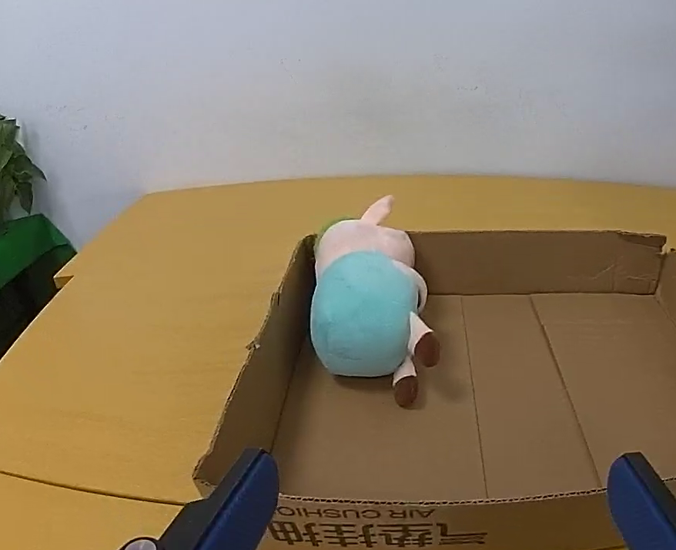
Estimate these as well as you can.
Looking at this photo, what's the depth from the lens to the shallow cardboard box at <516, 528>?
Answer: That's 22.6 centimeters.
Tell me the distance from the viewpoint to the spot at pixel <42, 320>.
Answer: 59.0 centimeters or so.
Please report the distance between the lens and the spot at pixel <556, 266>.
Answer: Roughly 50.9 centimeters from the viewpoint.
